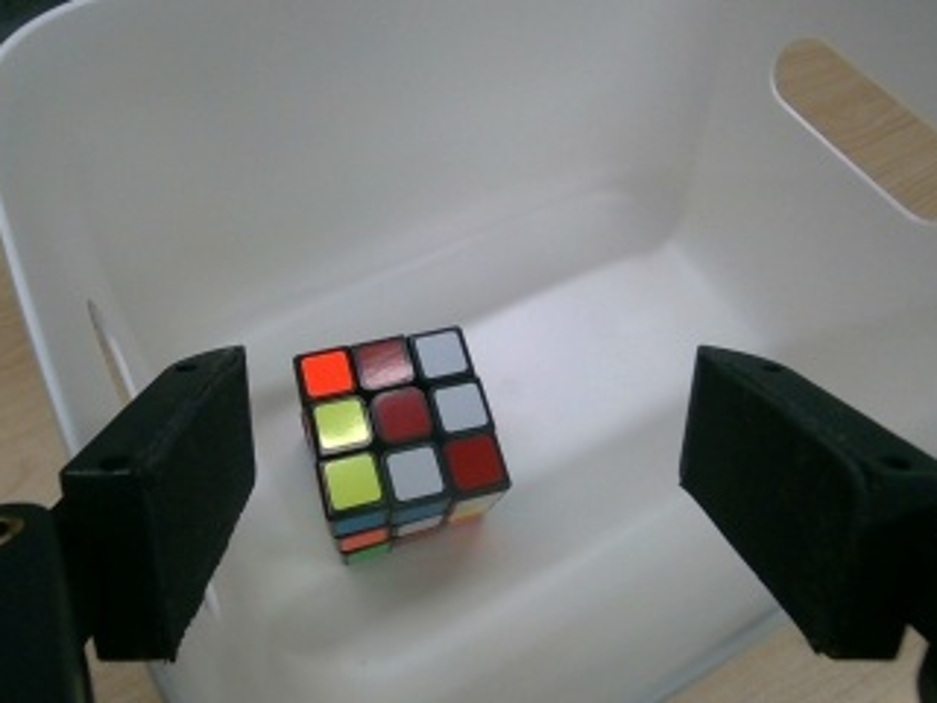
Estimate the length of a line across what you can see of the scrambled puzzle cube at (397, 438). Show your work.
True size ≈ 5.4 cm
Endpoints: (317, 461), (489, 413)
Apparent size = √((489 - 317)² + (461 - 413)²) = 179 px
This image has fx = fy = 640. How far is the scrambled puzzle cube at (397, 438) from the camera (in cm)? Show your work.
Depth = focal length · true size / apparent size = 640 · 5.4 / 179 = 19.3 cm
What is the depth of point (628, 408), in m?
0.266
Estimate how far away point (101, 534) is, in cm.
6.8
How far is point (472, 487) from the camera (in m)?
0.187
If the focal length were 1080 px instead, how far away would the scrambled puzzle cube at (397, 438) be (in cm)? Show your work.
Depth = focal length · true size / apparent size = 1080 · 5.4 / 179 = 32.6 cm
